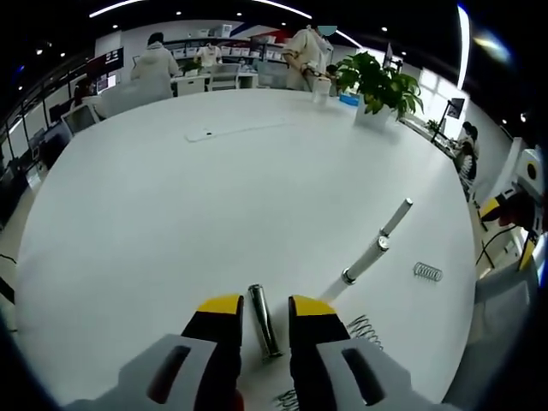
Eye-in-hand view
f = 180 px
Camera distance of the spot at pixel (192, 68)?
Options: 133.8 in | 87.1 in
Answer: 87.1 in
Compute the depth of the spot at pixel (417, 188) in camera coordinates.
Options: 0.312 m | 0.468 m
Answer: 0.312 m
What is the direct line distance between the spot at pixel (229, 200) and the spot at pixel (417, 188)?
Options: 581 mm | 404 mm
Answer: 404 mm
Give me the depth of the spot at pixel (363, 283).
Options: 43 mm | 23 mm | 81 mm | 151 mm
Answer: 151 mm
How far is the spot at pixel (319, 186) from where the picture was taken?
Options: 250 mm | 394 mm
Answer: 250 mm
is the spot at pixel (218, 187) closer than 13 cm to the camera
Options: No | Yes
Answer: No
